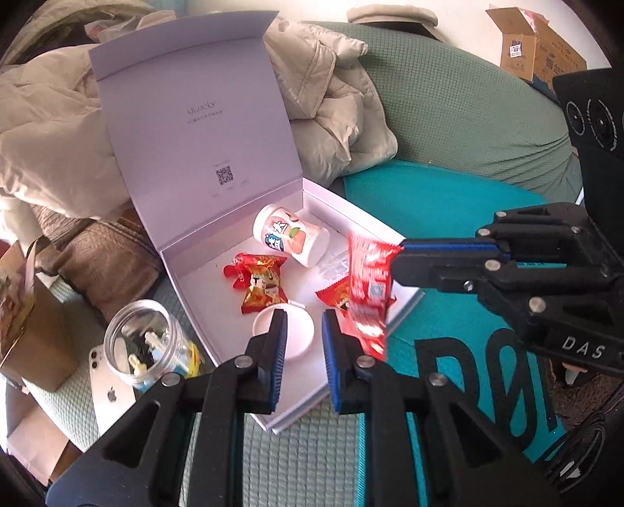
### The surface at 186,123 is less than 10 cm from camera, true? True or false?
false

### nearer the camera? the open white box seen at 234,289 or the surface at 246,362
the surface at 246,362

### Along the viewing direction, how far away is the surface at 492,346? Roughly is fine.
21 cm

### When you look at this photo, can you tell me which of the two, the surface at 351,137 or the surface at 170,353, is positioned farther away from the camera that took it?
the surface at 351,137

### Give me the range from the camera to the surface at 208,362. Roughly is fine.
21 cm

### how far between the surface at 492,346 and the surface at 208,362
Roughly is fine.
33 cm

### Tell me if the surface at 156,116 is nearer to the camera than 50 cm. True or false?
true

